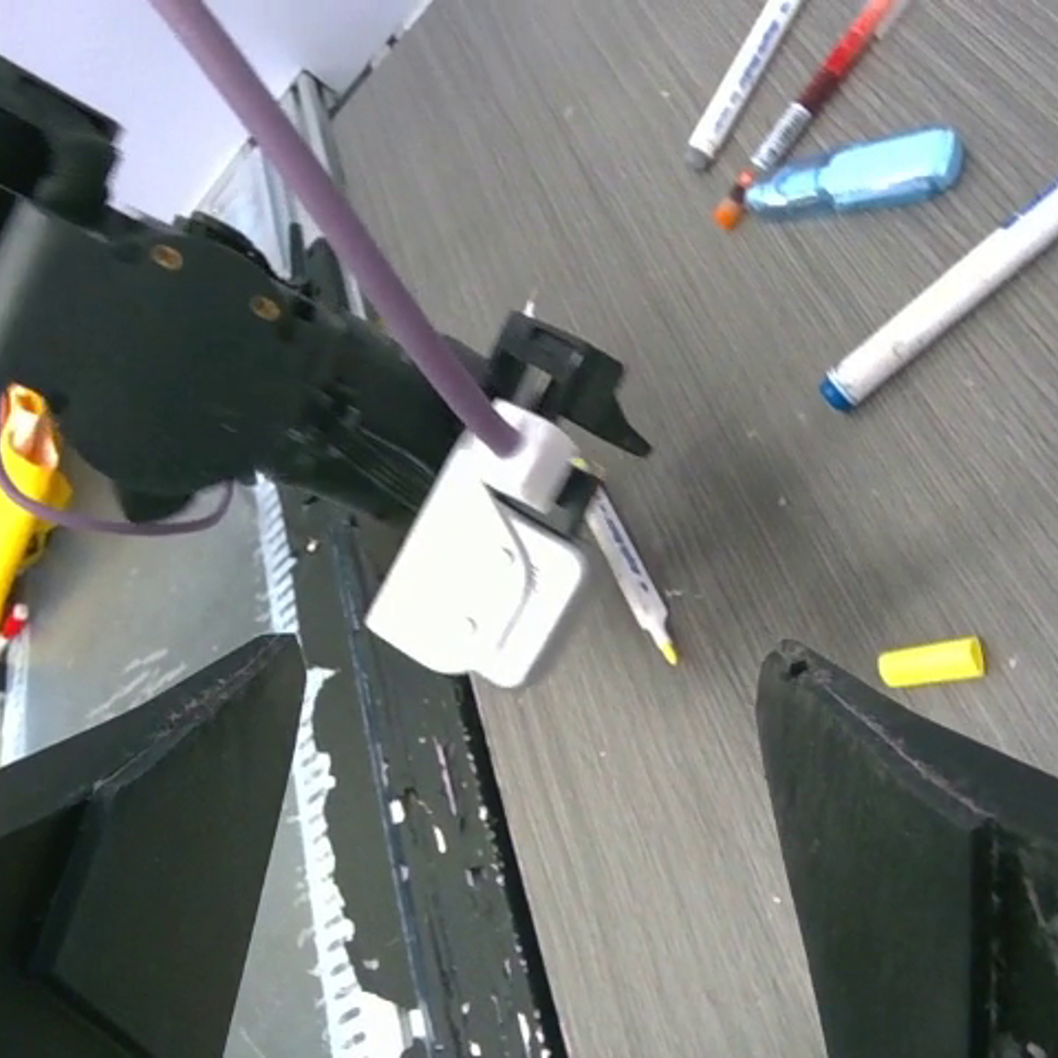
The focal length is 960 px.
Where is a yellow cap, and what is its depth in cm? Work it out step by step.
Location: (940, 662)
Edge pixels: (879, 673), (981, 656)
Span in pixels = √((981 - 879)² + (673 - 656)²) = 103 px
Real span ≈ 3.3 cm
Depth = focal length · real span / span in pixels = 960 · 3.3 / 103 = 30.8 cm
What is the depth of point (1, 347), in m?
0.209
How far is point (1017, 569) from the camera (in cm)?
30.1
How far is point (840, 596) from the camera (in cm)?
34.0
